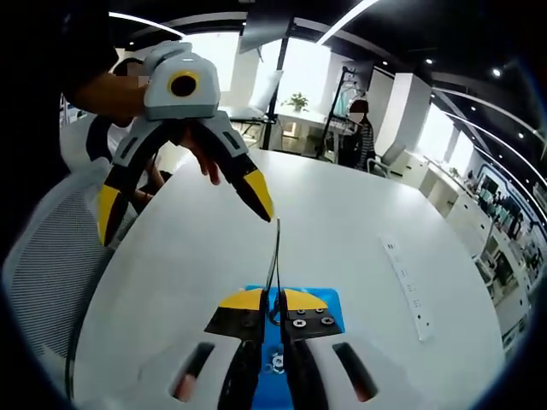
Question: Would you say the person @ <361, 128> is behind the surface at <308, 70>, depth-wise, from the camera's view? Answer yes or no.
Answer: no

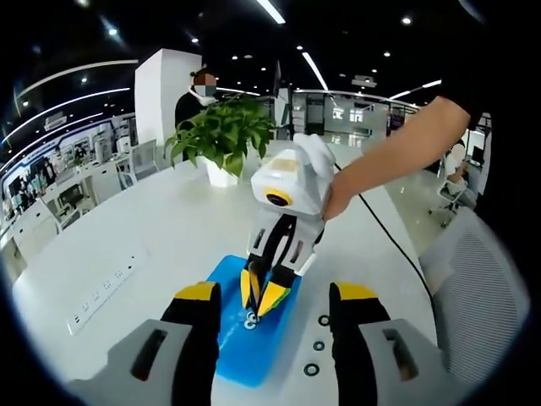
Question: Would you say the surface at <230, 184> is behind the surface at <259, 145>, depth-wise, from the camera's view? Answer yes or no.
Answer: yes

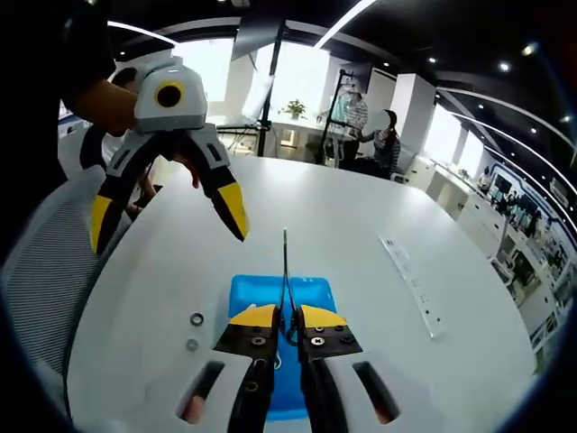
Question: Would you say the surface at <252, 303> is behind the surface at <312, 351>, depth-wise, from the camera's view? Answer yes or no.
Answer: yes

